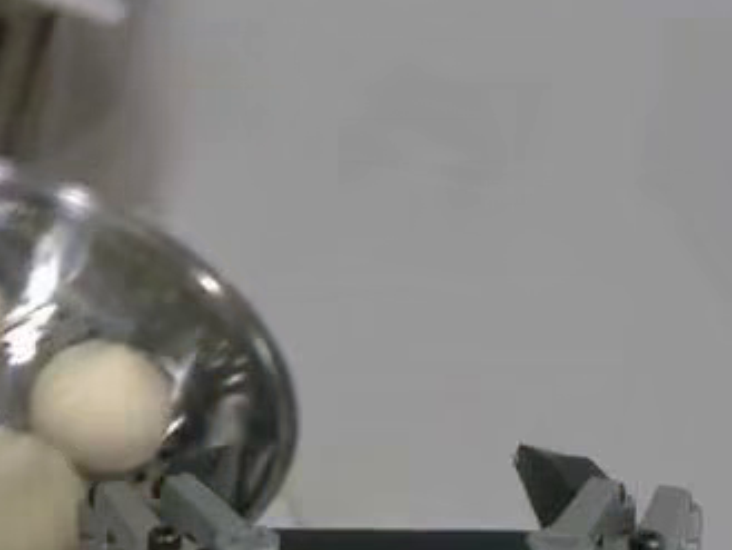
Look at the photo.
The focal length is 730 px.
Guess how far the spot at pixel 552,177 is from the lens. Round it. roughly 19 in
Guess how far the spot at pixel 192,513 is from the lens. Round it. roughly 6 in
Guess how far the spot at pixel 43,234 is from the lens. Round it. roughly 18 in
